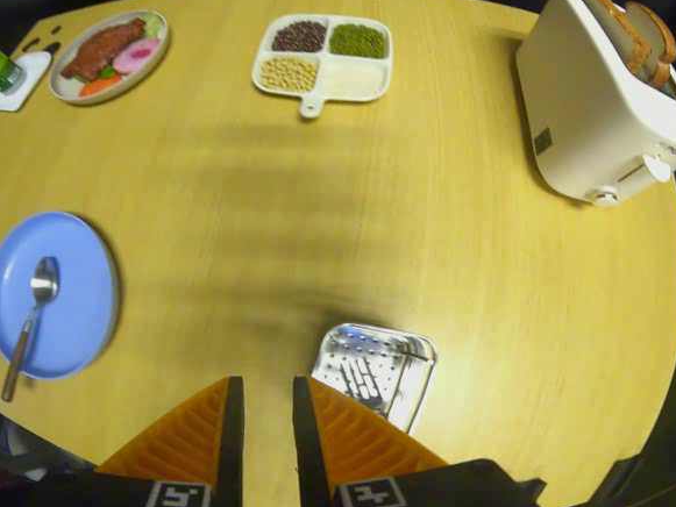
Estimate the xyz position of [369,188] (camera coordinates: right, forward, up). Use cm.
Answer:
(3.1, 35.2, 6.9)

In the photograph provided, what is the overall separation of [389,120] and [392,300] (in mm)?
207

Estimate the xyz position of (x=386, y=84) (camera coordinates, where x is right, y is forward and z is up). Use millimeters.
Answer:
(59, 366, 202)

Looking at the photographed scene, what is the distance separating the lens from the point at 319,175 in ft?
1.180

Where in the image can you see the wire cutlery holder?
(376, 370)

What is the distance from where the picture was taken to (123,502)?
54 mm

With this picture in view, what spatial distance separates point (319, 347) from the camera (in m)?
0.320

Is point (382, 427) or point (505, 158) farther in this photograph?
point (505, 158)

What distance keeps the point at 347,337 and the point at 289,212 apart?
142mm

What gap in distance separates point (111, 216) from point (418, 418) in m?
0.386

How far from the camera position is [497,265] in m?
0.329

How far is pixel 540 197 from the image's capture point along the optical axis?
0.341 meters

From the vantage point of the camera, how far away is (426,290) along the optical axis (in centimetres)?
32.7

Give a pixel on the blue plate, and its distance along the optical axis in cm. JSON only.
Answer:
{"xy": [79, 268], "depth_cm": 33.7}

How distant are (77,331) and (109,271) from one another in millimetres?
93

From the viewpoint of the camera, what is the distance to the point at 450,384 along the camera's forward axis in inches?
12.05

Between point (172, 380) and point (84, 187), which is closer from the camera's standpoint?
point (172, 380)

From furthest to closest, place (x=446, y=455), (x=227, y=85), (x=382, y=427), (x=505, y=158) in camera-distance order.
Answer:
(x=227, y=85), (x=505, y=158), (x=446, y=455), (x=382, y=427)

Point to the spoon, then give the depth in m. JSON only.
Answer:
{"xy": [30, 322], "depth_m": 0.315}

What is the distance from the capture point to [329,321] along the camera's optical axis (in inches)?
12.80
